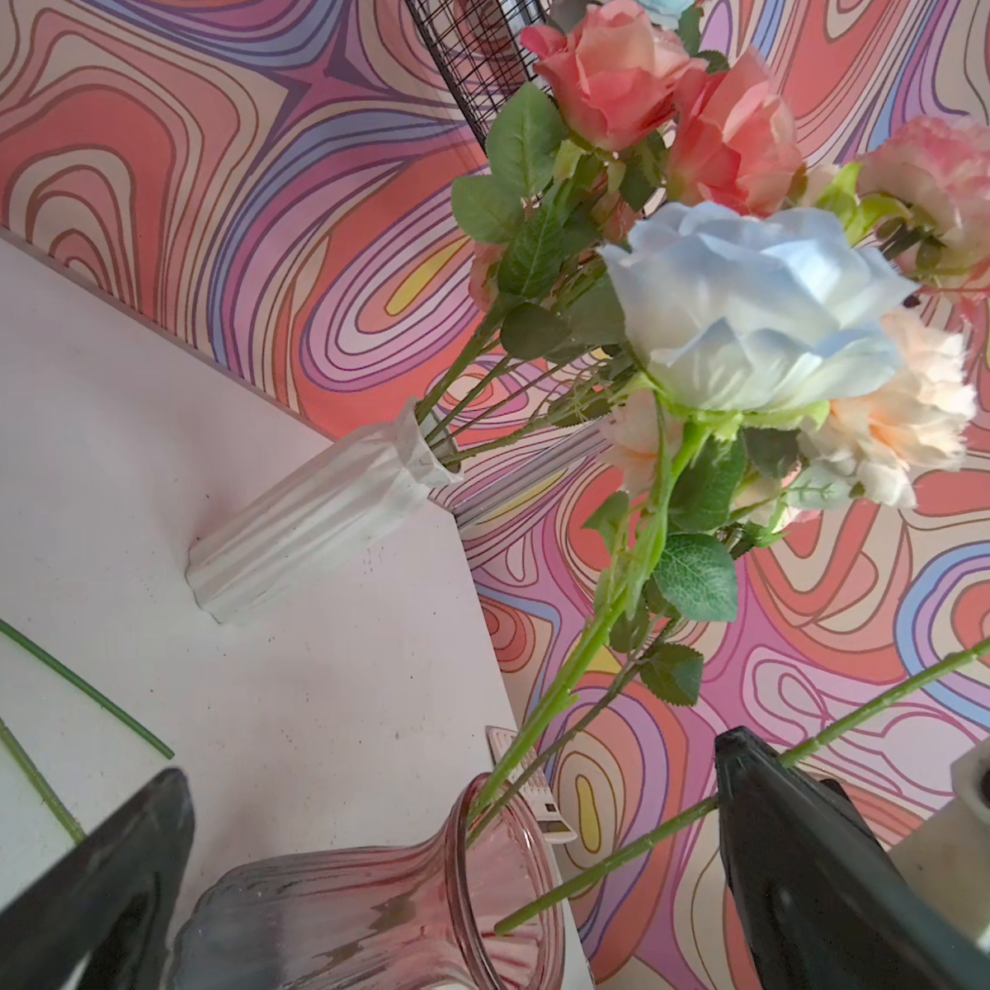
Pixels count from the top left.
For the jaws to point directly at the pink bloom seen at x=734, y=162, the camera frame direction is up.
The image puts the white vase seen at x=355, y=492 at a depth of 40.6 centimetres.
Seen from the camera, the pink bloom seen at x=734, y=162 lies at a depth of 24.5 centimetres.
In the photo, the green stem seen at x=8, y=740 is found to the left of the gripper.
To be level with the green stem seen at x=8, y=740, the gripper must still advance 15.9 centimetres.
With respect to the fingers, the white vase seen at x=355, y=492 is located on the left.
